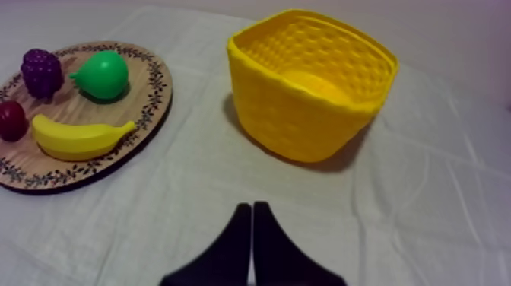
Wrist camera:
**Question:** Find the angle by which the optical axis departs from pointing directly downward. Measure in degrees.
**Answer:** 43°

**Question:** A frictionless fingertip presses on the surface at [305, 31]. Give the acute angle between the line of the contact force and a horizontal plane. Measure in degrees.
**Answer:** 6°

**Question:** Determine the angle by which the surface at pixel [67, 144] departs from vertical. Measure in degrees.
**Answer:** 34°

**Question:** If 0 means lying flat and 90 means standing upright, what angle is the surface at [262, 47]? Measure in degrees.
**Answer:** 78°

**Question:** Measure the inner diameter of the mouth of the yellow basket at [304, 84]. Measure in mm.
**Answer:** 209 millimetres

